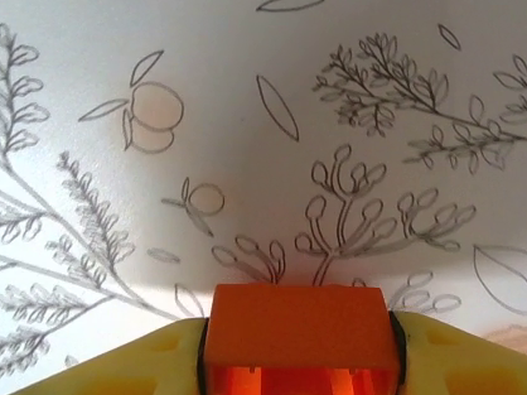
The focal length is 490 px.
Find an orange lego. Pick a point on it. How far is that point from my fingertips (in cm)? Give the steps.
Where the fingertips would meet: at (298, 343), depth ≈ 9.3 cm
Orange lego: at (304, 365), depth ≈ 8.0 cm
Forward = object depth - fingertip depth = 8.0 - 9.3 = -1.3 cm
Right of the fingertips ≈ 0.1 cm
Down from the fingertips ≈ -0.2 cm
Straight-line distance = sqrt(forward^2 + right^2 + down^2) = sqrt((-1.3)^2 + 0.1^2 + (-0.2)^2) = 1.3 cm
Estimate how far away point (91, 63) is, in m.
0.084
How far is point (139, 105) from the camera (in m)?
0.088
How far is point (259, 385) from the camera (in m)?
0.090
